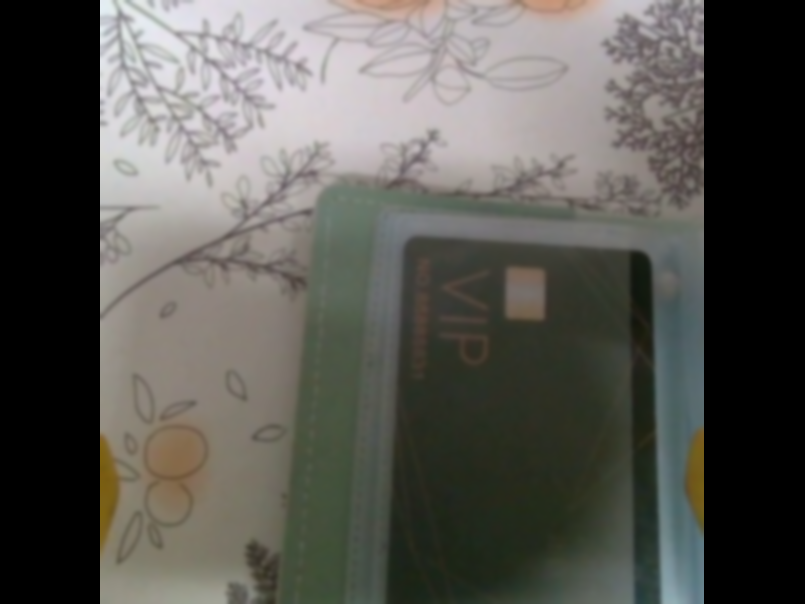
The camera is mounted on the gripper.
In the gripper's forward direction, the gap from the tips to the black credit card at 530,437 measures 2.1cm.
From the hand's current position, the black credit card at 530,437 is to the right.
